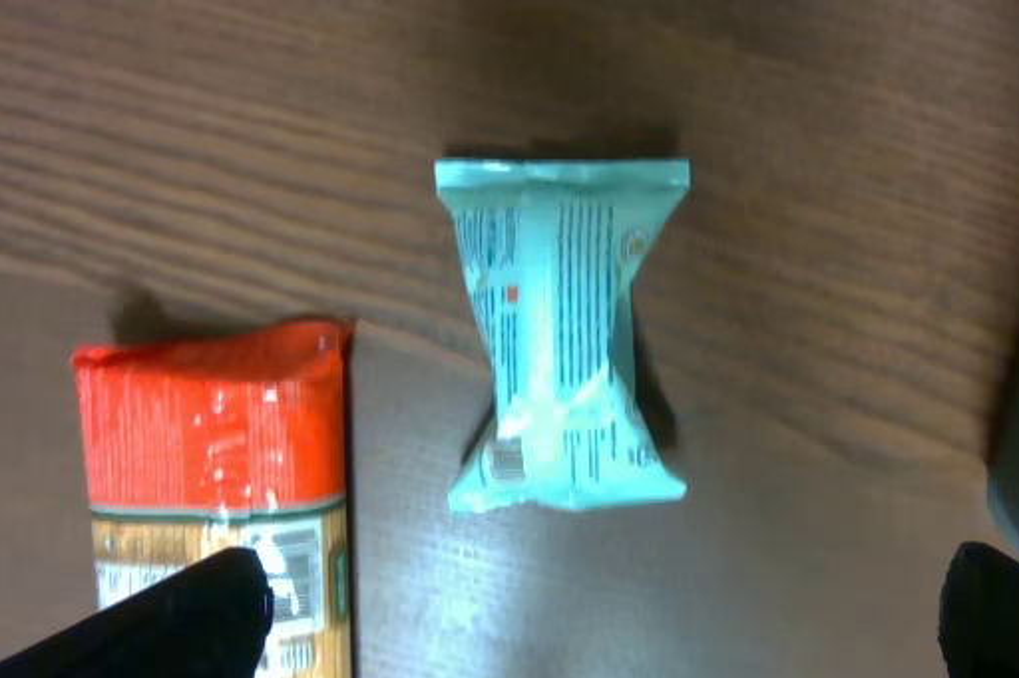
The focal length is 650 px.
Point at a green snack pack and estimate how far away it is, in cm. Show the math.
Location: (558, 219)
Opposite edges: (563, 162), (563, 508)
Size in pixels = 508 − 162 = 346 px
Real size ≈ 12.4 cm
Depth = focal length × real size ÷ size in pixels = 650 × 12.4 ÷ 346 = 23.3 cm
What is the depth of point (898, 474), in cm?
26.9
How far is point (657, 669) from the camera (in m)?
0.276
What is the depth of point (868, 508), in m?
0.270
